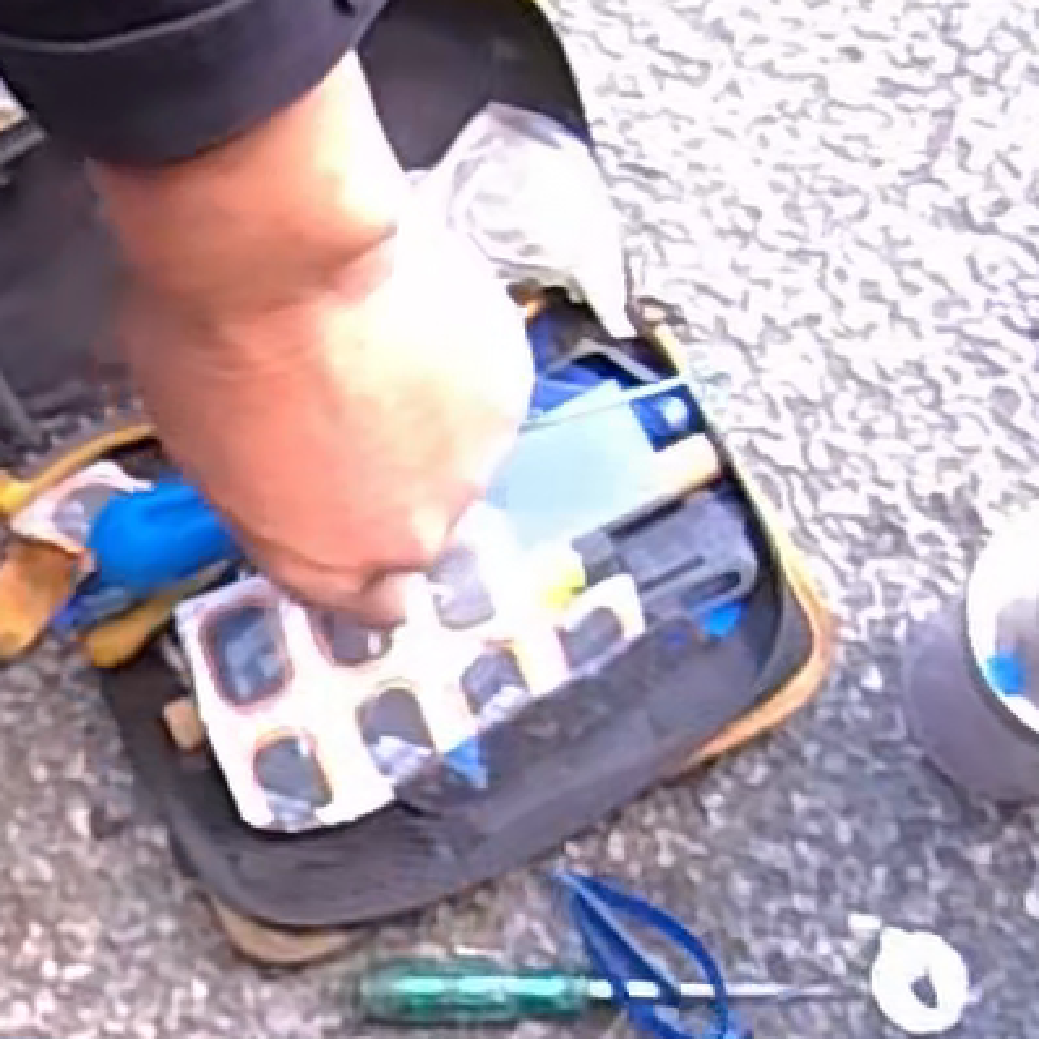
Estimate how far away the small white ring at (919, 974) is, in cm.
50.7
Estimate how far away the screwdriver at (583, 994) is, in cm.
50.3
